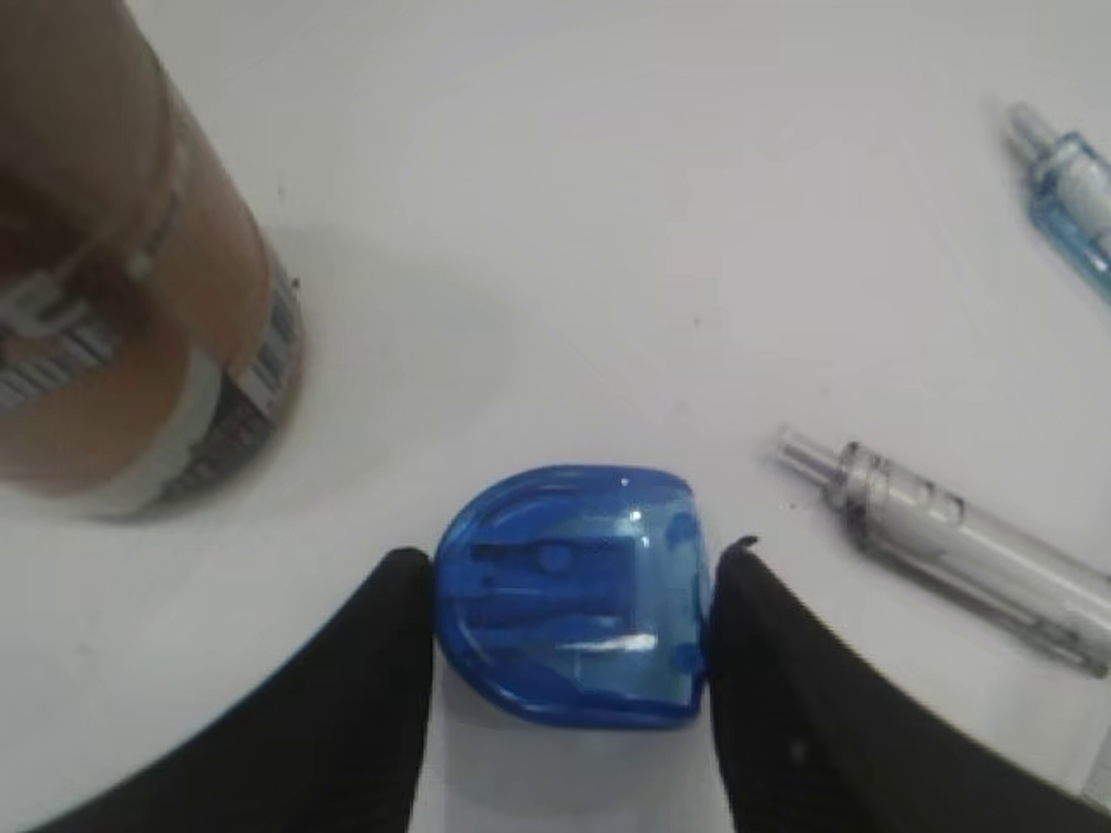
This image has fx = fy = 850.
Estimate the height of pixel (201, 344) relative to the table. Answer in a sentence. Pixel (201, 344) is 3.8 centimetres above the table.
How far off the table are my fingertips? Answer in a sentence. The tool tip's height over the table is 2.1 centimetres.
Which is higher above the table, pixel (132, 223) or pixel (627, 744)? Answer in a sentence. Of pixel (132, 223) and pixel (627, 744), pixel (132, 223) is higher.
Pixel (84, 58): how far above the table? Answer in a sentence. Relative to the table, the height of pixel (84, 58) is 7.6 centimetres.
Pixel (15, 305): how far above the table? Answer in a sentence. Measured up from the table, pixel (15, 305) is at 6.6 centimetres.
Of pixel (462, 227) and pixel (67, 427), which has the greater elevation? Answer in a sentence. The one that's higher is pixel (67, 427).
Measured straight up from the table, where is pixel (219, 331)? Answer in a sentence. Pixel (219, 331) is 3.6 centimetres above the table.
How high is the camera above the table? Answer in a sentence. The lens's height over the table is 14.5 centimetres.
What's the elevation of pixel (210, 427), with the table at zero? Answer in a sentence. Measured up from the table, pixel (210, 427) is at 2.2 centimetres.
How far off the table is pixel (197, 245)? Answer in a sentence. Pixel (197, 245) is 5.0 centimetres above the table.
